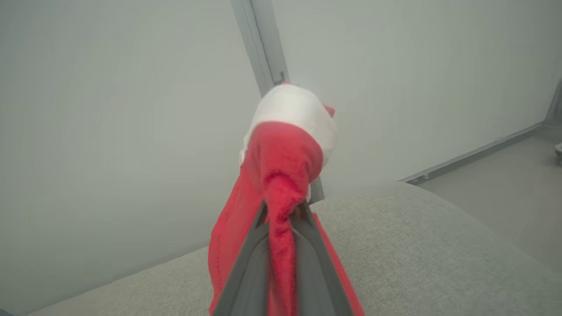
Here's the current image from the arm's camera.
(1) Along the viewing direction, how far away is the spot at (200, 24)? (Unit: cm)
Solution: 37.3cm.
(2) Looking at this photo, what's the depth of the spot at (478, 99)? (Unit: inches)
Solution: 21.6in.
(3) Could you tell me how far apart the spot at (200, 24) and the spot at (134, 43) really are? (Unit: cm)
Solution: 12.0cm.
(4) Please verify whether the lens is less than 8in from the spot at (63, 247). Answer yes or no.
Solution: No.
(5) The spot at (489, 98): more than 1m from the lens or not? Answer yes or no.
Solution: No.
